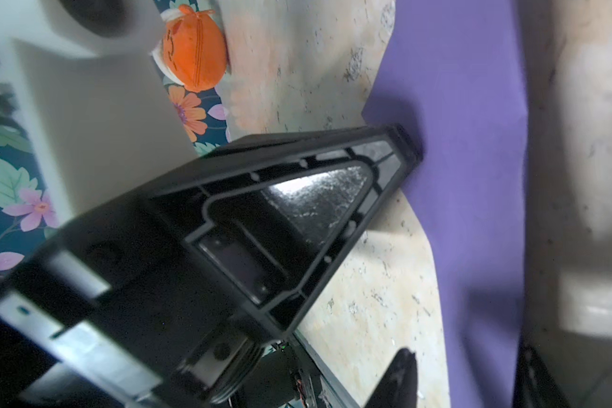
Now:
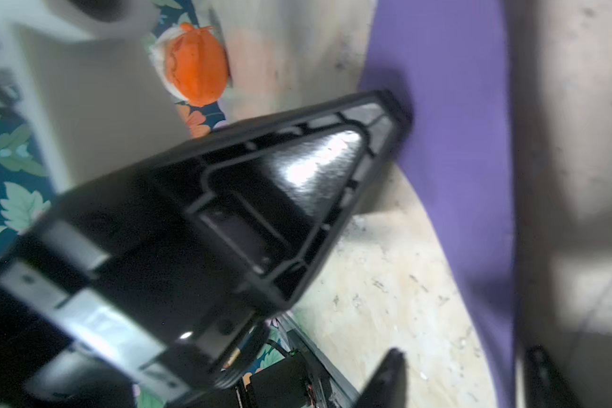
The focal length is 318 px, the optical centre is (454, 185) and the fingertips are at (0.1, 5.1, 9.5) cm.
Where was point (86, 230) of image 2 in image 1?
[86, 260]
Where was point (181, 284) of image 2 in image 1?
[178, 314]
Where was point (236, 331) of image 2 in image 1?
[231, 356]
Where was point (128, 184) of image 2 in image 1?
[129, 213]
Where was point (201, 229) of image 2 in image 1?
[200, 258]
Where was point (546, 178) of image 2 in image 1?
[568, 232]
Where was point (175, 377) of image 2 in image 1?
out of view
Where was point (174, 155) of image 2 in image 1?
[176, 183]
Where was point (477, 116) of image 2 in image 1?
[497, 158]
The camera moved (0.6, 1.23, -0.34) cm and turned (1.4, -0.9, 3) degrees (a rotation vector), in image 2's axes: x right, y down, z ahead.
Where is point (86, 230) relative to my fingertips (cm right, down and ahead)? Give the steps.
In image 1: (86, 260)
Lens distortion: small
With the camera's turn undone = (86, 260) rotated by (-1.4, 0.9, -3) degrees = (100, 286)
Disparity in y = 286 − 230 = 56 px
Pixels from centre = 286 − 185 = 101 px
Depth = (focal length × move down − pixels from centre × move ahead) ÷ disparity = (318 × 1.23 − 101 × (-0.34)) ÷ 56 = (391.14 − (-34.34)) ÷ 56 = 425.48 ÷ 56 = 7.6 cm
Right of the camera = (x − centre x) × depth ÷ focal length = (86 − 454) × 7.6 ÷ 318 = -8.8 cm
Down from the camera = (y − centre y) × depth ÷ focal length = (230 − 185) × 7.6 ÷ 318 = 1.1 cm
Offset = (right, down, depth) − fingertips = (-8.8, 1.1, 7.6) − (0.1, 5.1, 9.5) = (-8.9, -4.0, -1.9) cm
Is that point where the fingertips would close? no
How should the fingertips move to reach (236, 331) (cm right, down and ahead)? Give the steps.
In image 1: (231, 356)
Lens distortion: small
With the camera's turn undone = (231, 356) rotated by (-1.4, 0.9, -3) degrees = (245, 376)
Disparity in y = 376 − 331 = 45 px
Pixels from centre = 376 − 185 = 191 px
Depth = (focal length × move down − pixels from centre × move ahead) ÷ disparity = (318 × 1.23 − 191 × (-0.34)) ÷ 45 = (391.14 − (-64.94)) ÷ 45 = 456.08 ÷ 45 = 10.1 cm
Right of the camera ≈ -7.0 cm
Down from the camera ≈ 4.4 cm
Offset = (right, down, depth) − fingertips = (-7.0, 4.4, 10.1) − (0.1, 5.1, 9.5) = (-7.1, -0.7, 0.6) cm
Is that point where the fingertips would close? no
